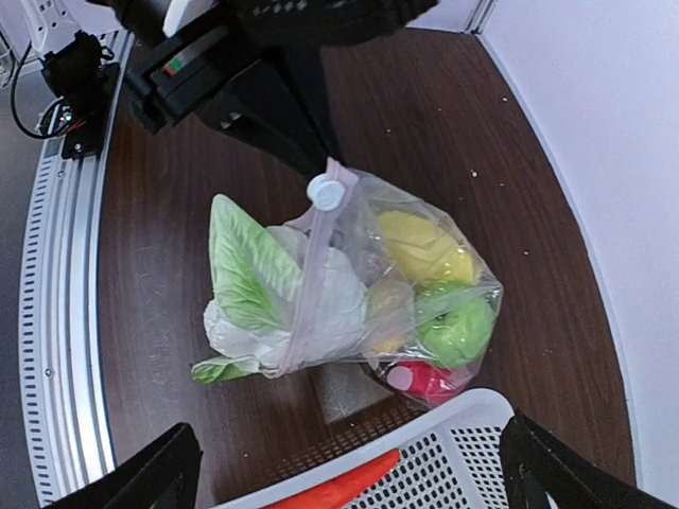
What's the as-the-crow-flies distance from point (x=328, y=477) to point (x=296, y=490), in millimeters? Digits only. -> 28
How much distance separates the camera from point (x=238, y=138), in millimeters? Digits only. -> 176
Which is farther from the spot the photo was taken from, point (x=472, y=313) or point (x=108, y=296)? -> point (x=108, y=296)
depth check: point (x=185, y=178) beyond point (x=488, y=170)? Yes or no? -> No
What's the depth of point (x=296, y=490) in this frame, in millimeters? Digits only. -> 239
Find the distance between point (x=328, y=477) and the camera. Give it in millimeters. Digits only. -> 246
